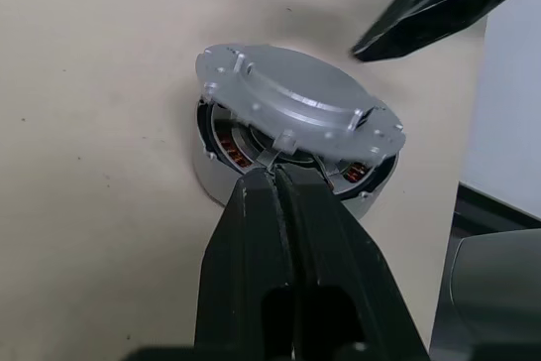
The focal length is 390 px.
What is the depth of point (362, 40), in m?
0.136
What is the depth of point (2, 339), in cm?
11.1
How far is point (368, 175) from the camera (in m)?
0.133
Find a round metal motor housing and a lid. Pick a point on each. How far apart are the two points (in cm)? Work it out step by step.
Round metal motor housing: at (275, 104), depth ≈ 12.6 cm
Lid: at (302, 101), depth ≈ 12.4 cm
Offset in the image plane ≈ 0.8 cm
Depth offset = 12.6 - 12.4 = 0.2 cm
Total distance = sqrt(offset in the image plane^2 + depth offset^2) = sqrt(0.8^2 + 0.2^2) = 0.8 cm
